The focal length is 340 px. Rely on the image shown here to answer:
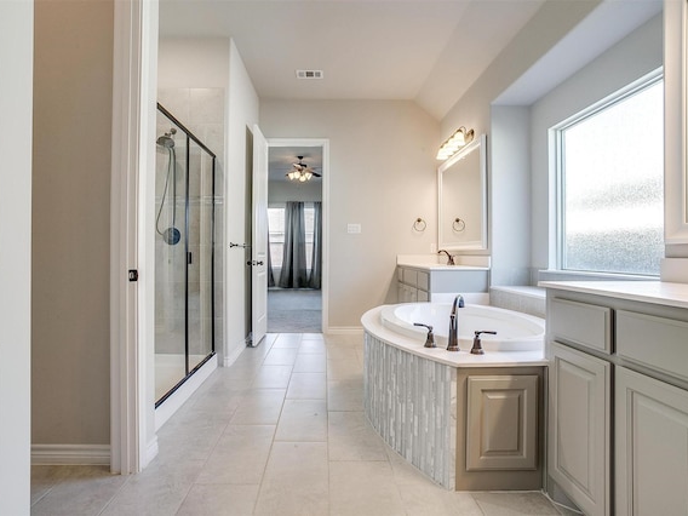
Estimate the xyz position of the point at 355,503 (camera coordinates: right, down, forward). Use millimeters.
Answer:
(41, 934, 1312)

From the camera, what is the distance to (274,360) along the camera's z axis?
121 inches

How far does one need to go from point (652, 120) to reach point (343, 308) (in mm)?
3034

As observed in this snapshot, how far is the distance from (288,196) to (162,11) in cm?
600

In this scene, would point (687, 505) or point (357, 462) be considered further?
point (357, 462)

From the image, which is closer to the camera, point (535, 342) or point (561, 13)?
point (535, 342)

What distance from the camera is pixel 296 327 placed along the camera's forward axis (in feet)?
14.4

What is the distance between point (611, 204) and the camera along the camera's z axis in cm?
221

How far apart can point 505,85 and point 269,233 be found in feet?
22.2

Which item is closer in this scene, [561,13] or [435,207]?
[561,13]

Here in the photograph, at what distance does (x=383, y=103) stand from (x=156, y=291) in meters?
3.23

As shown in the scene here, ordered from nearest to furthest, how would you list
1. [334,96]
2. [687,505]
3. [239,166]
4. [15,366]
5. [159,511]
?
[15,366] < [687,505] < [159,511] < [239,166] < [334,96]

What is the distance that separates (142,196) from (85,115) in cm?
45

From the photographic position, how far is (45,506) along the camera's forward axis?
125 cm

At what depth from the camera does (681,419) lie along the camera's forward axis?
87cm

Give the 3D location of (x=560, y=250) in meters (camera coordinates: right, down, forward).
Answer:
(1.65, -0.06, 2.69)

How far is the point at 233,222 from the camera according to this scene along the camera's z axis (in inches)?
121

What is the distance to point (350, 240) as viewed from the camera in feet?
13.3

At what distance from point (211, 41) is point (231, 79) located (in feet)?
1.13

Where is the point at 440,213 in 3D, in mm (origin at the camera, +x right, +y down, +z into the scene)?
(1106, -513, 4020)

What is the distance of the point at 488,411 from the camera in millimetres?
1382

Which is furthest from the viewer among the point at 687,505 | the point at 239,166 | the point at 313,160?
the point at 313,160

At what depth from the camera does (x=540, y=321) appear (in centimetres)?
205
